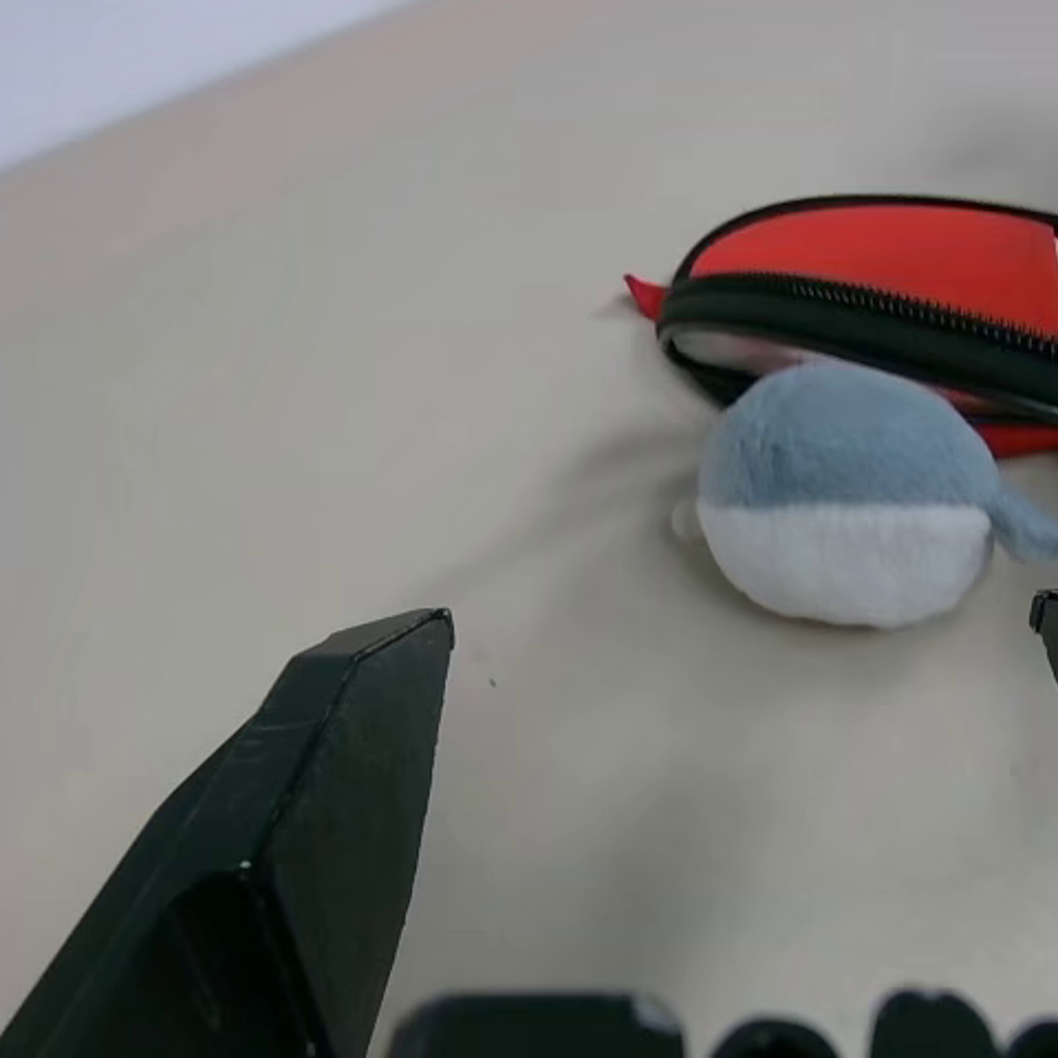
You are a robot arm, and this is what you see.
> How wide does the hand have to open to take the small grey-and-white plush toy? [cm]
roughly 6.2cm
> Estimate depth: the small grey-and-white plush toy. [cm]
Estimated at 18.8cm.
